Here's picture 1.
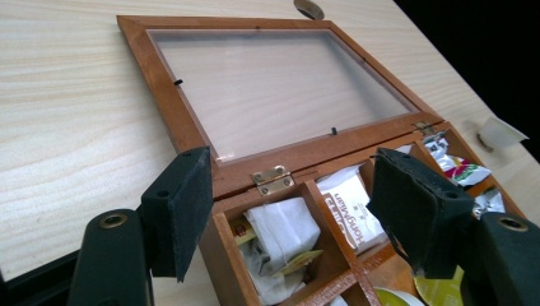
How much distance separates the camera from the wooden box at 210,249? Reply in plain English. 155 millimetres from the camera.
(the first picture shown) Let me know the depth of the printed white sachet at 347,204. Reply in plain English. Looks like 194 millimetres.
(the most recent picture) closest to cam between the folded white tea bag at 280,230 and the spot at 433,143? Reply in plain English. That would be the folded white tea bag at 280,230.
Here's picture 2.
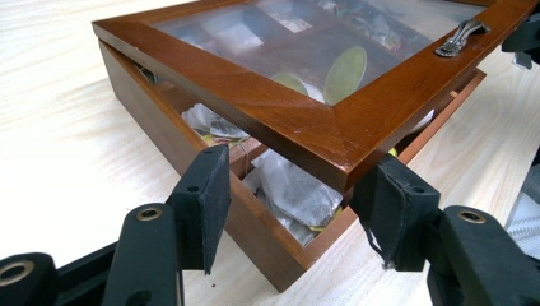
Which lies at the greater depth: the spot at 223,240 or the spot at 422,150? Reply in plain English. That's the spot at 422,150.
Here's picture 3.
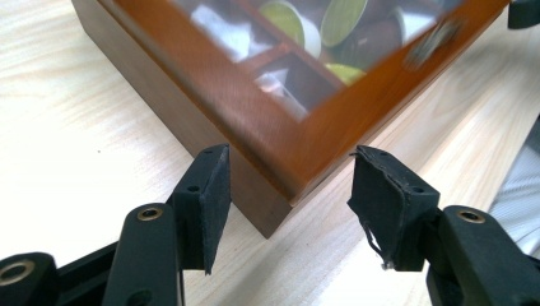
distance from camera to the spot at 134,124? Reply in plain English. About 164 millimetres.
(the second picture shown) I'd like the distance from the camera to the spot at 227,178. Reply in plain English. I'd estimate 98 millimetres.
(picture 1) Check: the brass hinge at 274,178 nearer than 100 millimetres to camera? No
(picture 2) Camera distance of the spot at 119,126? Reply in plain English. It's 203 millimetres away.
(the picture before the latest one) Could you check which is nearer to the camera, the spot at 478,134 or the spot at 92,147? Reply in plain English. It's the spot at 92,147.
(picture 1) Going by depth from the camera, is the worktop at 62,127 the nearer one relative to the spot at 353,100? Yes
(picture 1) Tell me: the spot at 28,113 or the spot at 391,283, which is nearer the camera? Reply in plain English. The spot at 28,113 sits closer.
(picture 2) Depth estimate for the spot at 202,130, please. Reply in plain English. About 169 millimetres from the camera.
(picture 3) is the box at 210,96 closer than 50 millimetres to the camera No
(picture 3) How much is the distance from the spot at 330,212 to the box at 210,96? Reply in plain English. The distance is about 93 millimetres.
